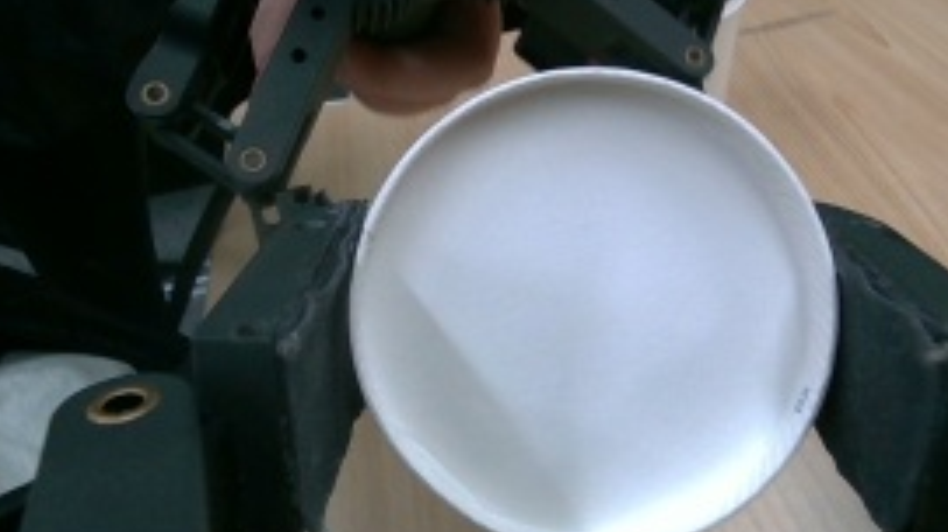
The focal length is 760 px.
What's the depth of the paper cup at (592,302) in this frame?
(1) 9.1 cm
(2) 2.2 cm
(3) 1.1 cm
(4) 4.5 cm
(1) 9.1 cm
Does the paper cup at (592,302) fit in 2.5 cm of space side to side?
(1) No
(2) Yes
(1) No
